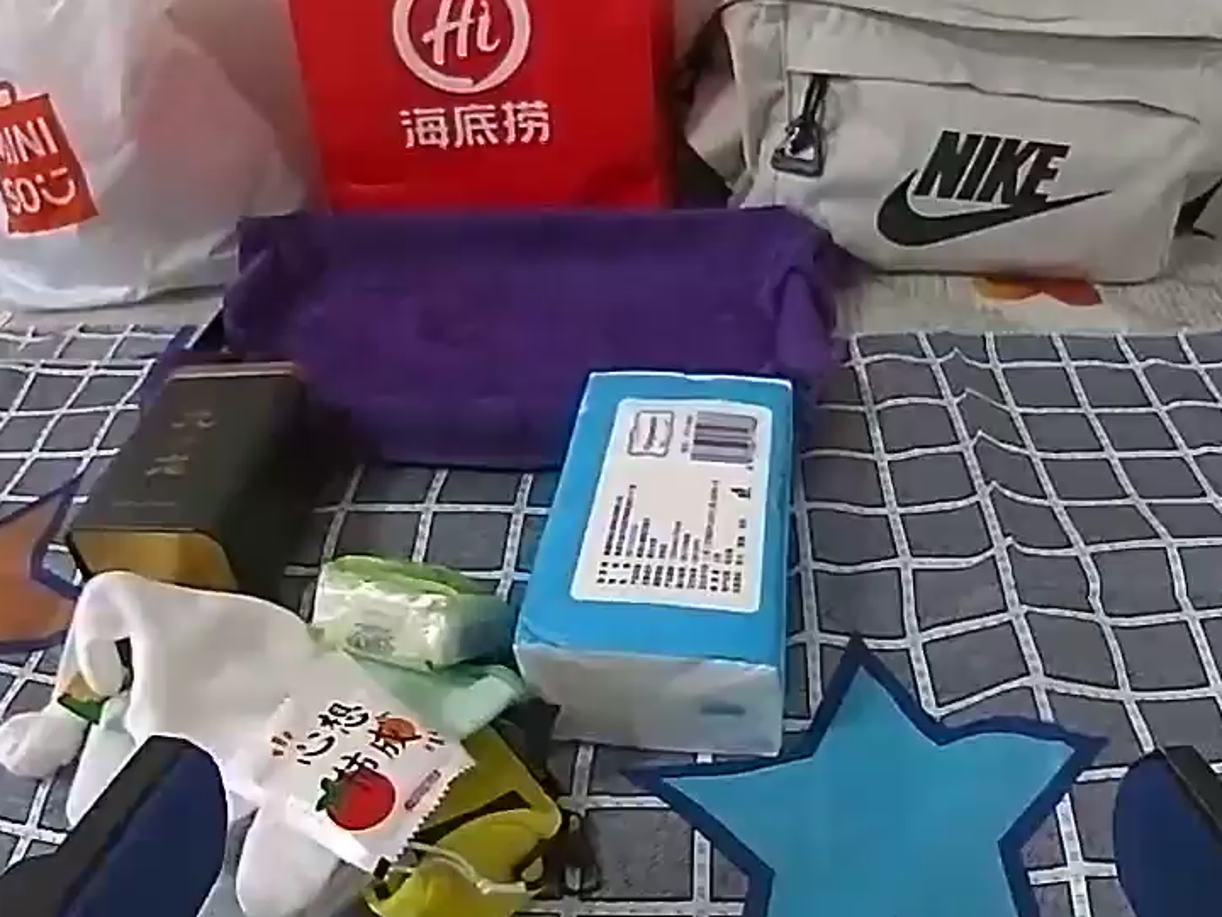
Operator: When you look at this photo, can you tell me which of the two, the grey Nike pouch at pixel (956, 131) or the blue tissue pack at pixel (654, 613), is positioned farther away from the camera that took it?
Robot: grey Nike pouch
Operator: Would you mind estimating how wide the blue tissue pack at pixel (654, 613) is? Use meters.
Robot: 0.089
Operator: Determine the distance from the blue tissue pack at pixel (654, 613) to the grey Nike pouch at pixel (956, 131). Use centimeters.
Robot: 38.3
